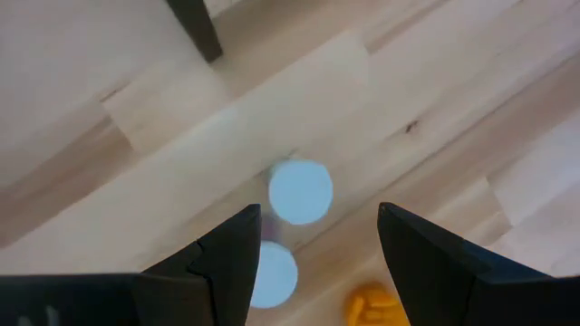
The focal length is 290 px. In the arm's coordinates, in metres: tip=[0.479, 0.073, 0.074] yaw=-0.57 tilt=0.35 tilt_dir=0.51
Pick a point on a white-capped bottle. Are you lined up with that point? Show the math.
White-capped bottle: pixel (301, 191)
Where the gripper would land: (315, 213)
Gap right in the picture ≈ -0.006 m
Gap up in the picture ≈ 0.009 m
Picture right, in the arm's axes = (cos(yaw), sin(yaw)) = (cos(-0.57), sin(-0.57)) = (0.842, -0.540)
Picture up, in the arm's axes = (-sin(yaw), cos(yaw)) = (0.540, 0.842)
Move = gap right * picture right + gap up * picture up = -0.006 * (0.842, -0.540) + 0.009 * (0.540, 0.842) = (0.000, 0.011) m
Goal = tip + move = (0.479, 0.073) + (0.000, 0.011) = (0.479, 0.084) m
Length of the move = sqrt(0.000^2 + 0.011^2) = 0.011 m
Lined up (within 0.02 m)? 0.011 < 0.02, so yes
